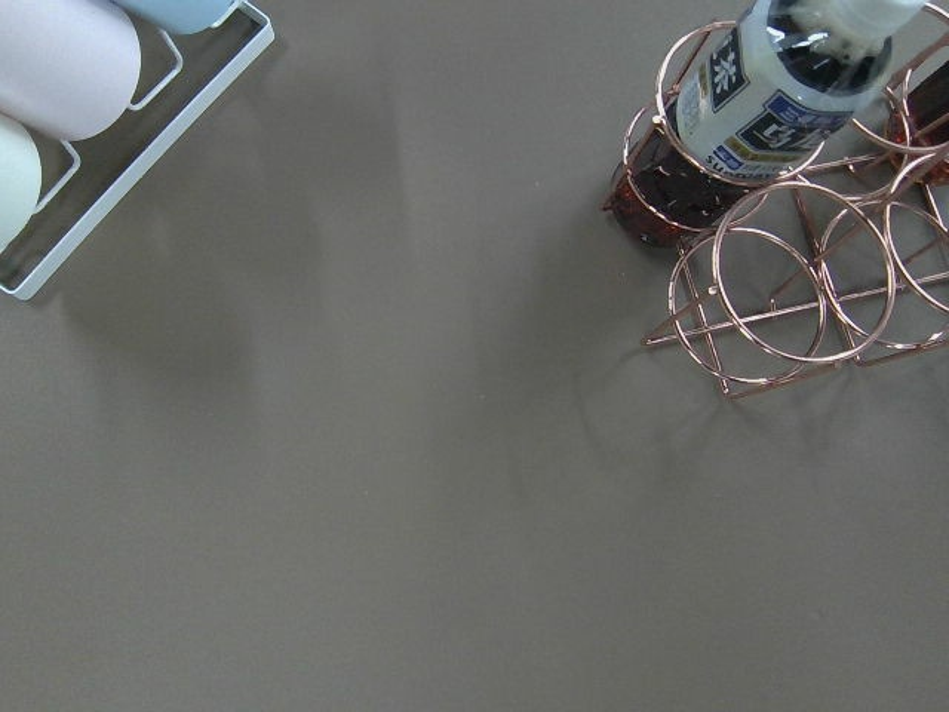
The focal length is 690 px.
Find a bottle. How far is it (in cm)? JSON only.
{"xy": [798, 66], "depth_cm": 25.7}
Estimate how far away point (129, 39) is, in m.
0.335
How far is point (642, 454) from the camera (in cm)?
40.8
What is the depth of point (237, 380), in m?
0.399
